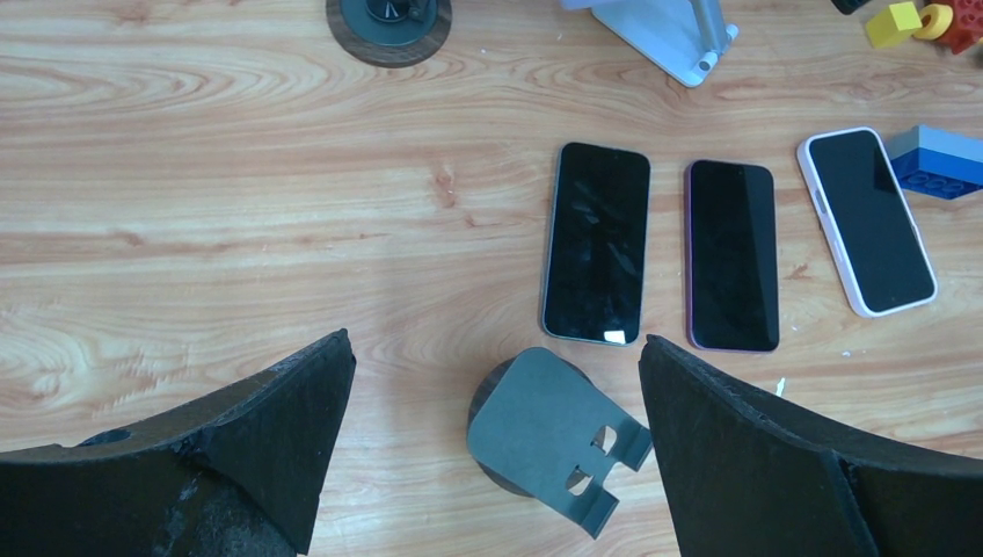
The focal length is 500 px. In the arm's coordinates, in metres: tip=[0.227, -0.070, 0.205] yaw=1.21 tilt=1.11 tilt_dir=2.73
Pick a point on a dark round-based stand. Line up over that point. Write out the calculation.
Dark round-based stand: at (391, 31)
Spot straight below the gripper: (463, 370)
Error right in the image ≈ -0.061 m
Error up in the image ≈ 0.246 m
Image right, in the arm's axes = (cos(yaw), sin(yaw)) = (cos(1.21), sin(1.21)) = (0.353, 0.936)
Image up, in the arm's axes = (-sin(yaw), cos(yaw)) = (-0.936, 0.353)
Move = error right * image right + error up * image up = -0.061 * (0.353, 0.936) + 0.246 * (-0.936, 0.353) = (-0.252, 0.030) m
New position = tip + move = (0.227, -0.070) + (-0.252, 0.030) = (-0.025, -0.040) m
Distance to move = sqrt((-0.252)^2 + 0.030^2) = 0.254 m
Lined up already (within 0.02 m)? 0.254 >= 0.02, so no
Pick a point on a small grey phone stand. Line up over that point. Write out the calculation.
Small grey phone stand: at (540, 412)
Spot straight below the gripper: (463, 370)
Error right in the image ≈ 0.038 m
Error up in the image ≈ -0.024 m
Image right, in the arm's axes = (cos(yaw), sin(yaw)) = (cos(1.21), sin(1.21)) = (0.353, 0.936)
Image up, in the arm's axes = (-sin(yaw), cos(yaw)) = (-0.936, 0.353)
Move = error right * image right + error up * image up = 0.038 * (0.353, 0.936) + (-0.024) * (-0.936, 0.353) = (0.036, 0.027) m
New position = tip + move = (0.227, -0.070) + (0.036, 0.027) = (0.263, -0.043) m
Distance to move = sqrt(0.036^2 + 0.027^2) = 0.045 m
Lined up already (within 0.02 m)? 0.045 >= 0.02, so no
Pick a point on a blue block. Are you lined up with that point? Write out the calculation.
Blue block: at (937, 157)
Spot straight below the gripper: (463, 370)
Error right in the image ≈ 0.368 m
Error up in the image ≈ 0.170 m
Image right, in the arm's axes = (cos(yaw), sin(yaw)) = (cos(1.21), sin(1.21)) = (0.353, 0.936)
Image up, in the arm's axes = (-sin(yaw), cos(yaw)) = (-0.936, 0.353)
Move = error right * image right + error up * image up = 0.368 * (0.353, 0.936) + 0.170 * (-0.936, 0.353) = (-0.029, 0.404) m
New position = tip + move = (0.227, -0.070) + (-0.029, 0.404) = (0.198, 0.334) m
Distance to move = sqrt((-0.029)^2 + 0.404^2) = 0.405 m
Lined up (within 0.02 m)? 0.405 >= 0.02, so no
